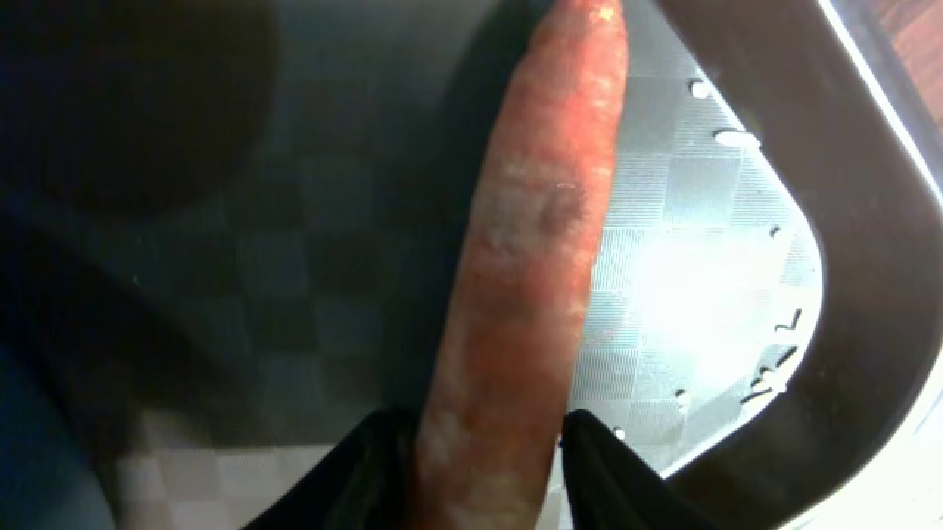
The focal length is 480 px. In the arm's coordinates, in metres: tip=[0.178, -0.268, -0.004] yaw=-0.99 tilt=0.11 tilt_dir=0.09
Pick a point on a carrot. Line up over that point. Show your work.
Carrot: at (495, 405)
Where the gripper would land: (469, 435)
Offset right in the picture ~ 0.003 m
Offset up in the picture ~ 0.019 m
Picture right, in the arm's axes = (cos(yaw), sin(yaw)) = (cos(-0.99), sin(-0.99)) = (0.549, -0.836)
Picture up, in the arm's axes = (-sin(yaw), cos(yaw)) = (0.836, 0.549)
Move = offset right * picture right + offset up * picture up = 0.003 * (0.549, -0.836) + 0.019 * (0.836, 0.549) = (0.018, 0.008) m
Goal = tip + move = (0.178, -0.268) + (0.018, 0.008) = (0.196, -0.260) m
Length of the move = sqrt(0.018**2 + 0.008**2) = 0.01970 m
Lined up before moving (within 0.02 m)? 0.01970 < 0.02, so yes
